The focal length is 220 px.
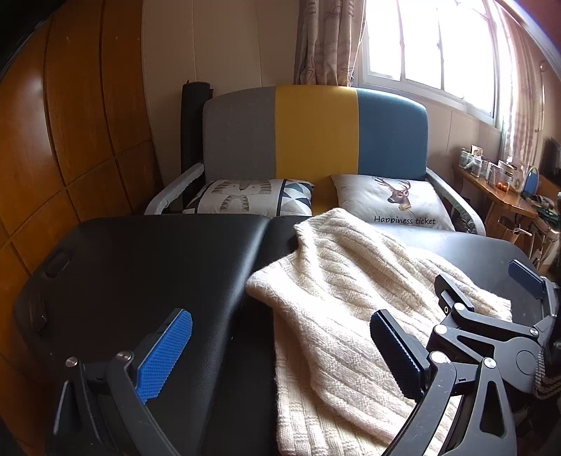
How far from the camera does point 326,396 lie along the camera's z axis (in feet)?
0.577

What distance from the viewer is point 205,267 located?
0.386 m

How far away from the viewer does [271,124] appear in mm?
851

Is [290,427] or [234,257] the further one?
[234,257]

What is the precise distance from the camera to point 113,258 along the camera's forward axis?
1.378 ft

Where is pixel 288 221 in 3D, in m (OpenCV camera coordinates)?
(0.020, -0.055, 0.490)

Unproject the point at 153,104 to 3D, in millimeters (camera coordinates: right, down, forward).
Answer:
(-834, -932, 1009)

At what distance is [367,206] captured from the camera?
731mm

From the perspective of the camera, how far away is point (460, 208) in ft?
1.964

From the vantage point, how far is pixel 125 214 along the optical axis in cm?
104.4

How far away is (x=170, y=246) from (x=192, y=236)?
2.25 inches

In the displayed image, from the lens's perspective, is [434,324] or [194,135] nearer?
[434,324]

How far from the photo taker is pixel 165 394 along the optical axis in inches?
8.02

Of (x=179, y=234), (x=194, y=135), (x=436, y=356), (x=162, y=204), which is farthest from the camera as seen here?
(x=194, y=135)

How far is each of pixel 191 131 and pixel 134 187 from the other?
1.765ft

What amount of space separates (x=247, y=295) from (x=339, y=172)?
2.522 ft

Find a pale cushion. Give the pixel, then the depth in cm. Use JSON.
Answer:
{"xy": [393, 202], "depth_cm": 72.5}

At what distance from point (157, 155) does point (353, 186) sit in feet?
4.268
